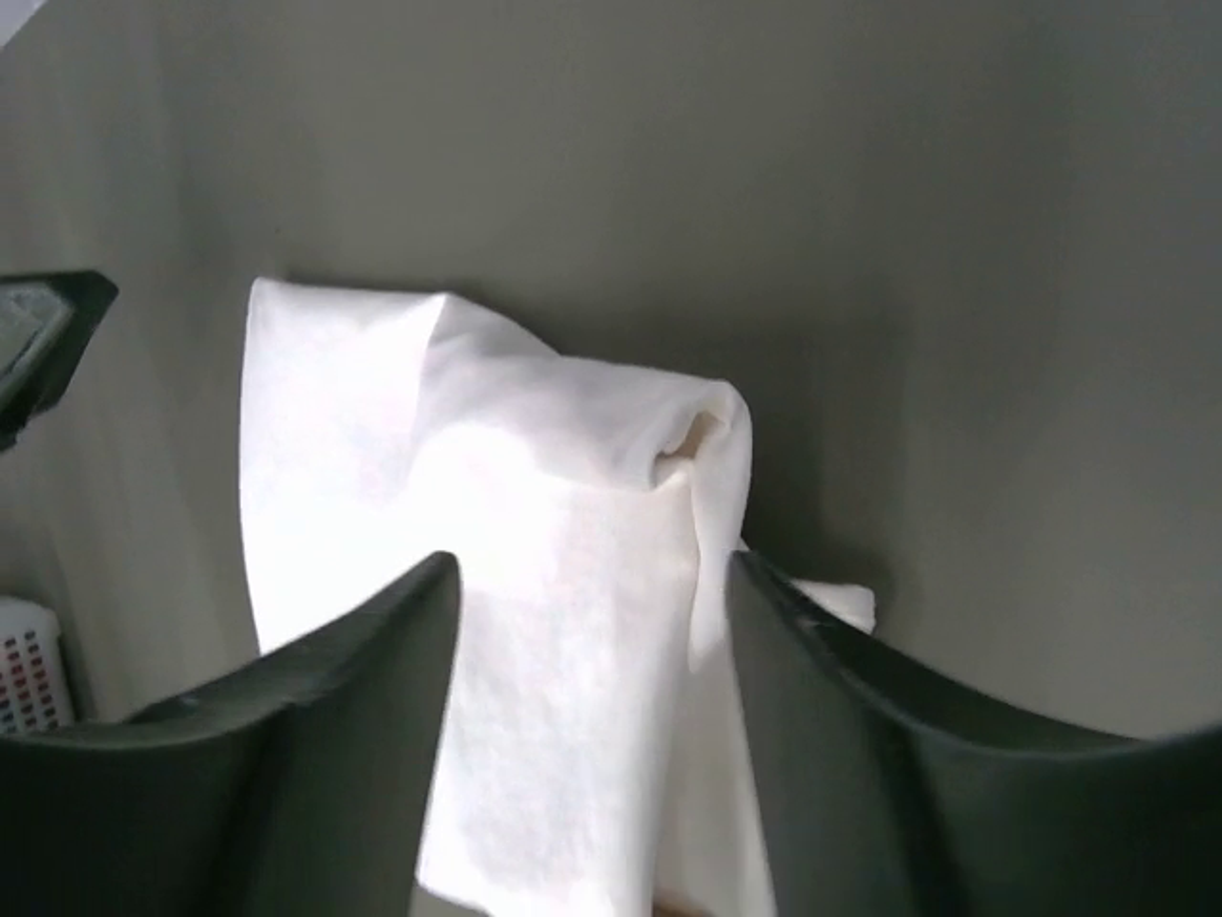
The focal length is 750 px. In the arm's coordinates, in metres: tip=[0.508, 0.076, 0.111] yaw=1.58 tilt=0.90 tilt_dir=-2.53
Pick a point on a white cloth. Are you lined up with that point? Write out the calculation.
White cloth: pixel (600, 629)
Where the gripper would land if lowered vertically: (707, 518)
Gap right in the image ≈ -0.028 m
Gap up in the image ≈ -0.034 m
Image right, in the arm's axes = (cos(yaw), sin(yaw)) = (cos(1.58), sin(1.58)) = (-0.009, 1.000)
Image up, in the arm's axes = (-sin(yaw), cos(yaw)) = (-1.000, -0.009)
Move = gap right * image right + gap up * image up = -0.028 * (-0.009, 1.000) + (-0.034) * (-1.000, -0.009) = (0.034, -0.028) m
Goal = tip + move = (0.508, 0.076) + (0.034, -0.028) = (0.542, 0.048) m
Distance to move = sqrt(0.034^2 + (-0.028)^2) = 0.044 m
Lined up (within 0.02 m)? 0.044 >= 0.02, so no
